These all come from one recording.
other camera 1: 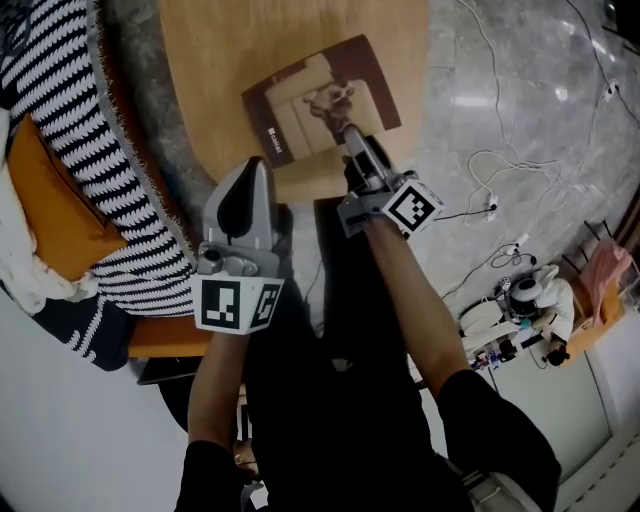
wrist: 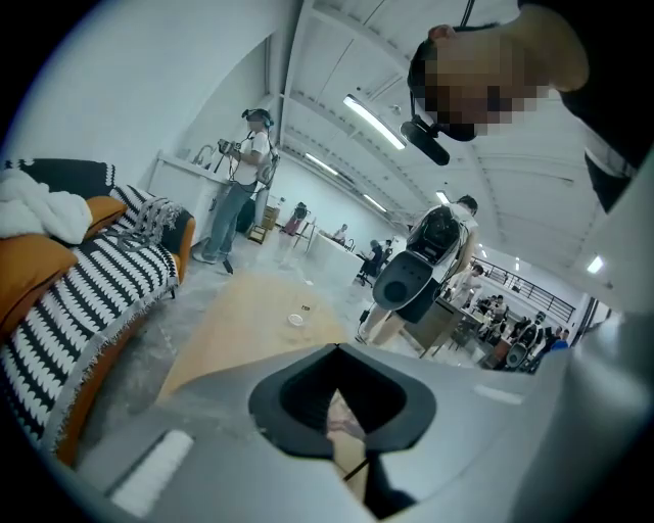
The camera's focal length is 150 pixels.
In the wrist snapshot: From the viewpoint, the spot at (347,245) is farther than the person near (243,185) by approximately 2.84 meters.
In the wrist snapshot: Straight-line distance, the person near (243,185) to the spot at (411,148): 2.80 meters.
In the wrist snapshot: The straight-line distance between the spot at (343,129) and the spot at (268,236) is 2.76 meters.
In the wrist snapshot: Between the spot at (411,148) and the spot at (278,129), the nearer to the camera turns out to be the spot at (411,148).
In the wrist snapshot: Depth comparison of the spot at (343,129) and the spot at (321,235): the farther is the spot at (321,235).
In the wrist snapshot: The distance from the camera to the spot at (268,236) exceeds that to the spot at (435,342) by 1.80 meters.
